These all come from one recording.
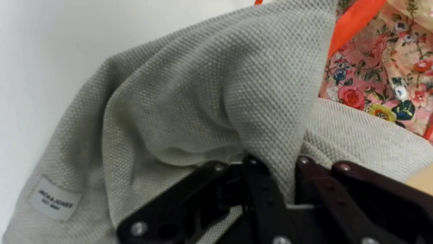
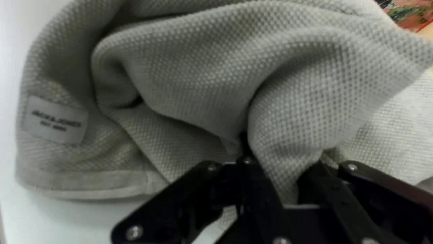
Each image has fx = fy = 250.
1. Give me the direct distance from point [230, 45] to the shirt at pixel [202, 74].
It comes to 1.9cm.
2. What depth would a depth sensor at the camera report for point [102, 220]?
About 15.0cm from the camera.
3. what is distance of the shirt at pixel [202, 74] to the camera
It's roughly 12.0cm from the lens.
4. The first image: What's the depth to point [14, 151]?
Roughly 18.7cm from the viewpoint.
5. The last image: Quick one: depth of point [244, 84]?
11.5cm or so.
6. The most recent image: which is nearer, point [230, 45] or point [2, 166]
Looks like point [230, 45].
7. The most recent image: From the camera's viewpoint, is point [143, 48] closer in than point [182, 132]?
yes
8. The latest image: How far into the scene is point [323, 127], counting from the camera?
Close to 11.2cm.
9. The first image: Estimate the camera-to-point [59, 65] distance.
Looks like 22.4cm.
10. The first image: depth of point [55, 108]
Around 21.1cm.
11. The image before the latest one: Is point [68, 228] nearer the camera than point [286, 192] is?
no
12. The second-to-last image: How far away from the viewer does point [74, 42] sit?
23.8cm, roughly.
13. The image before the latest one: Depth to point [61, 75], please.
22.2cm.
